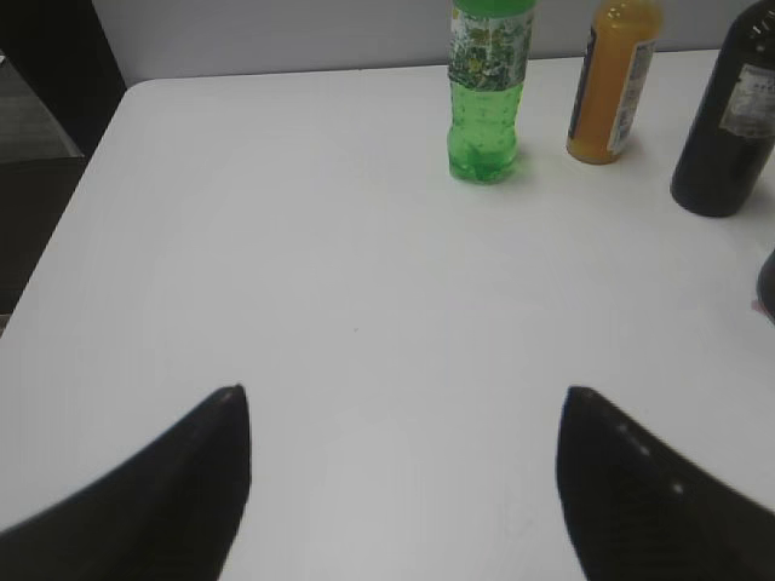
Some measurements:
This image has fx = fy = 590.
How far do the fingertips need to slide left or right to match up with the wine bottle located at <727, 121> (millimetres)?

232 mm right

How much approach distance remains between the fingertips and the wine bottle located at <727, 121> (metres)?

About 0.333 m

